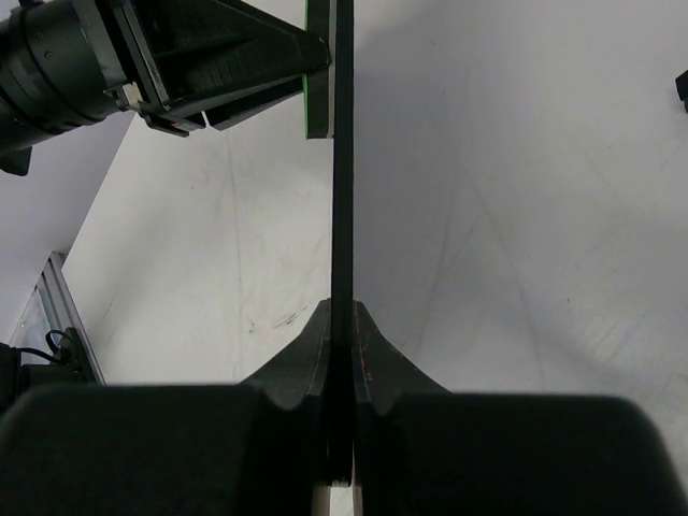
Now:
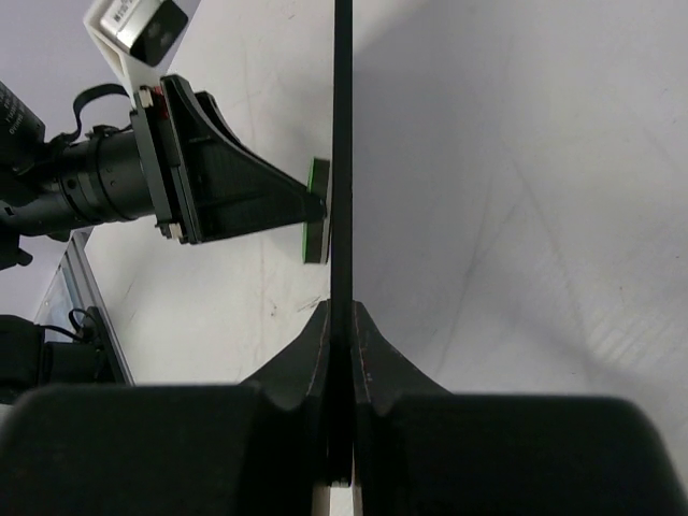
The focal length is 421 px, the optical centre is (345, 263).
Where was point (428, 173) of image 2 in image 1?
[395, 194]
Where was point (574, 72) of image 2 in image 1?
[523, 102]
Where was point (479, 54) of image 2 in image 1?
[440, 83]
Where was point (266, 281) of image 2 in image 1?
[243, 298]
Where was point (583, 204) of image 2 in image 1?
[533, 223]
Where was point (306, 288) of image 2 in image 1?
[282, 305]
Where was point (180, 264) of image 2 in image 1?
[159, 284]
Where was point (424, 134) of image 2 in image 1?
[390, 158]
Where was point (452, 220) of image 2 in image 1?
[417, 239]
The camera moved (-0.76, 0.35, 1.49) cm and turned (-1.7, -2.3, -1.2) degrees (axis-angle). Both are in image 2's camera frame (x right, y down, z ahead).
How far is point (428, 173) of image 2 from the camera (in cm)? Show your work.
Match in image 1: (395, 194)
Lens distortion: small
With the camera's turn undone = (395, 194) rotated by (1.7, 2.3, 1.2) degrees = (414, 182)
Disparity in x = 414 − 428 = -14 px
Pixels from centre = 414 − 345 = 69 px
Depth = (focal length × move right − pixels from centre × move ahead) ÷ disparity = (421 × (-0.76) − 69 × 1.49) ÷ (-14) = (-319.96 − 102.81) ÷ (-14) = -422.77 ÷ (-14) = 30.2 cm
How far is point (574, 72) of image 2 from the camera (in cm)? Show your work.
Match in image 1: (523, 102)
Lens distortion: small
With the camera's turn undone = (523, 102) rotated by (1.7, 2.3, 1.2) degrees = (549, 88)
Disparity in x = 549 − 574 = -25 px
Pixels from centre = 549 − 345 = 204 px
Depth = (focal length × move right − pixels from centre × move ahead) ÷ disparity = (421 × (-0.76) − 204 × 1.49) ÷ (-25) = (-319.96 − 303.96) ÷ (-25) = -623.92 ÷ (-25) = 25.0 cm
